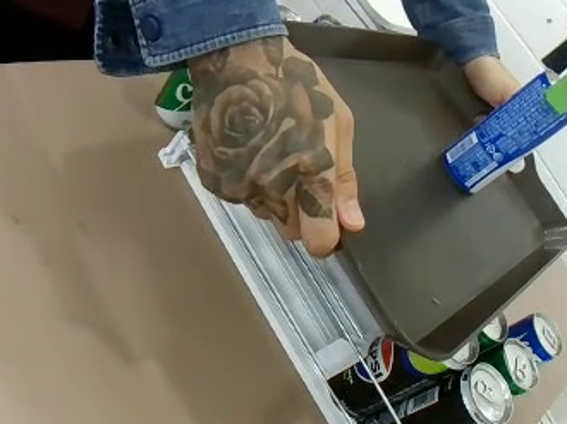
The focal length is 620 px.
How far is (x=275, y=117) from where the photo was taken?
1.165ft

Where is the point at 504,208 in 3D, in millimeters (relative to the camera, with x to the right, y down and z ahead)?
(238, -5, 644)

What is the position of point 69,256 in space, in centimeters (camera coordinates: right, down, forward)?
(-17.2, 3.4, 48.1)

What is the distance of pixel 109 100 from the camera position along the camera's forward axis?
59.8 cm

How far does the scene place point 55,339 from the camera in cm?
43.6

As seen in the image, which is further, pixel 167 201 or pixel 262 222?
pixel 262 222

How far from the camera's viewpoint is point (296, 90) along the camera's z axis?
0.358 meters

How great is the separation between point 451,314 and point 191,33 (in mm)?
296

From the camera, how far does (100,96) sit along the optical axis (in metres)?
0.594

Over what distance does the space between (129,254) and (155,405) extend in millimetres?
132

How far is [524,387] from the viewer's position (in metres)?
0.506

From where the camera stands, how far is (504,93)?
2.230 feet

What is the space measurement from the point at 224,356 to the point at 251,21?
0.286 meters

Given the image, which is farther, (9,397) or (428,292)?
(428,292)

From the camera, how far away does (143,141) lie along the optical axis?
59.7 centimetres

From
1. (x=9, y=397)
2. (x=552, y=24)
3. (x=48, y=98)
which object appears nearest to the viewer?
(x=9, y=397)

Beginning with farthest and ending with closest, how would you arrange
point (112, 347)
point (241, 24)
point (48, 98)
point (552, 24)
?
1. point (552, 24)
2. point (48, 98)
3. point (112, 347)
4. point (241, 24)

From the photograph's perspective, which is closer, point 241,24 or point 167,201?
point 241,24

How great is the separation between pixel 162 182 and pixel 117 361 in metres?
0.190

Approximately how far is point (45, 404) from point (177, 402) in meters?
0.108

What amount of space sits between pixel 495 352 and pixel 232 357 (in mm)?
232

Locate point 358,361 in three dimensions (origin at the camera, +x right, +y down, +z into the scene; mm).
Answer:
(63, 127, 518)

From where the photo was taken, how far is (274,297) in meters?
0.578
